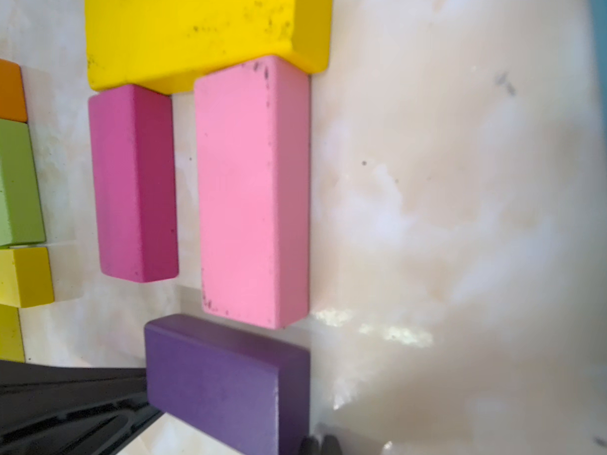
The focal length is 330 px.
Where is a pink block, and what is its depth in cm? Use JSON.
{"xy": [129, 113], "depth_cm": 10.7}
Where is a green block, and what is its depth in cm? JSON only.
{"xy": [4, 145], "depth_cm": 17.2}
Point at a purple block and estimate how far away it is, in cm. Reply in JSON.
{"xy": [228, 379], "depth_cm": 9.3}
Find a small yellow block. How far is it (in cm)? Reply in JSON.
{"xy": [17, 276], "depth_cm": 17.5}
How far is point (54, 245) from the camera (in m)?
0.182
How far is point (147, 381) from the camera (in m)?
0.116
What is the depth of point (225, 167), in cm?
8.6
